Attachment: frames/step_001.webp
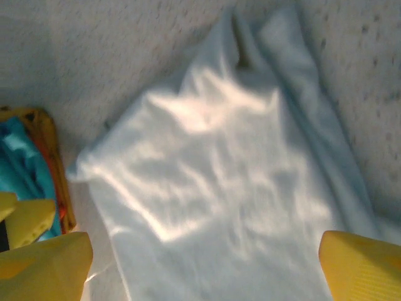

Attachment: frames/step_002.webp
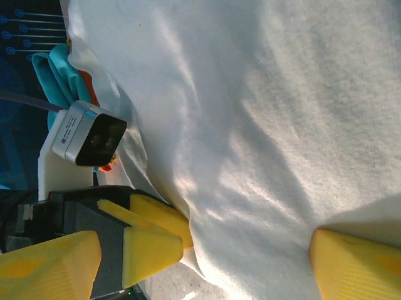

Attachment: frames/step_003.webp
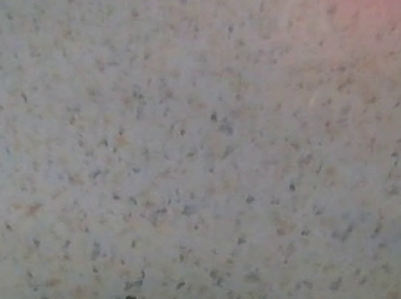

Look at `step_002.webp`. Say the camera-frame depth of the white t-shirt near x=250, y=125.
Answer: 10.9 centimeters.
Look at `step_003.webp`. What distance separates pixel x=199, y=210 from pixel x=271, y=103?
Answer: 5.3 centimeters.
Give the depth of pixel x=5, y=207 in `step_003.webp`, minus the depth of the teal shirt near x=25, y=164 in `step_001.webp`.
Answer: -16.3 centimeters.
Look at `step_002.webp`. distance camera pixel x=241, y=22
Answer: 10.1 centimeters.
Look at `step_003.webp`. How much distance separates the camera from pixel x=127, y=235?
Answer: 17.8 centimeters.
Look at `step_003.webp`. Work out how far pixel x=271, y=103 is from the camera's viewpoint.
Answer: 21.2 centimeters.
